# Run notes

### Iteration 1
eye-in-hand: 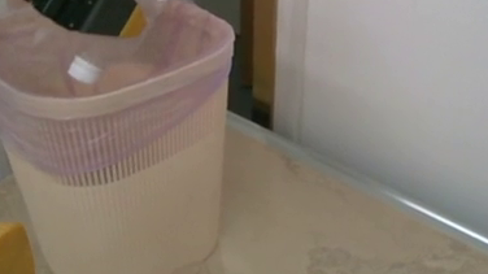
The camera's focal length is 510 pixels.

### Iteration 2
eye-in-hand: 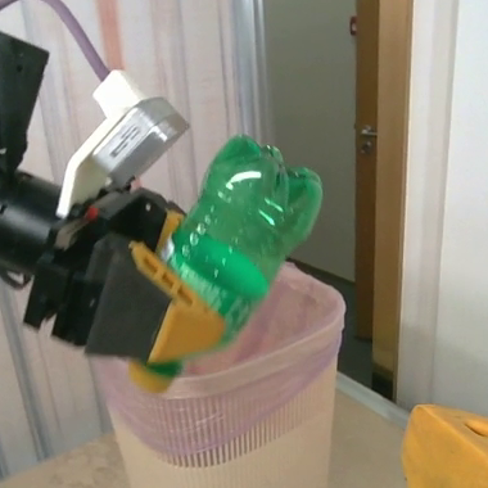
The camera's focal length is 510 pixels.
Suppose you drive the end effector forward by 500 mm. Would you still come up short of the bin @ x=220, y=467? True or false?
False
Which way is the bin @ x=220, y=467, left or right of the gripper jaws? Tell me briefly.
That's right.

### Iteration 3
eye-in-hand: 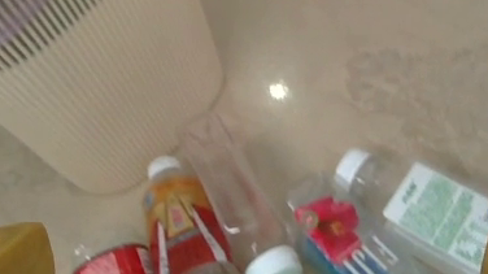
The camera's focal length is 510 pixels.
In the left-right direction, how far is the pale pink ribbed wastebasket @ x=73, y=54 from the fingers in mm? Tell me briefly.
From here, 140 mm to the left.
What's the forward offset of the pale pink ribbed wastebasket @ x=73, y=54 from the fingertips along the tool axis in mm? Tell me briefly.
Roughly 260 mm.

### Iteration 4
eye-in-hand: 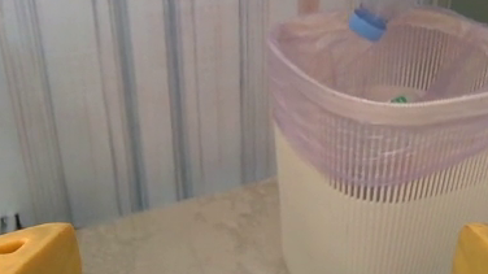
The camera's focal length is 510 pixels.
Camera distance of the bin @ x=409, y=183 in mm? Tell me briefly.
Around 444 mm.

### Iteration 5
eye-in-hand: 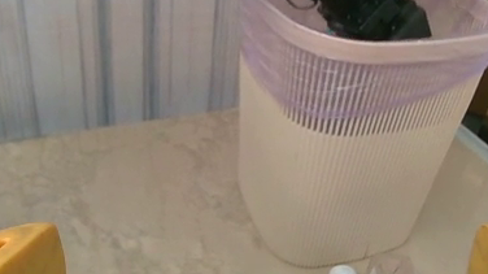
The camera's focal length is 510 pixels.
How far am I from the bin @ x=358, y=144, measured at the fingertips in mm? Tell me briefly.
My estimate: 410 mm.
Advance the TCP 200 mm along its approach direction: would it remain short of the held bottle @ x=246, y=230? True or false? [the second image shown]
False
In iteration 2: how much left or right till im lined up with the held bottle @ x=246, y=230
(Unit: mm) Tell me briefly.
Best guess: 27 mm to the right.
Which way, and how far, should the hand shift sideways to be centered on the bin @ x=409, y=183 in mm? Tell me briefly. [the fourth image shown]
123 mm to the right.
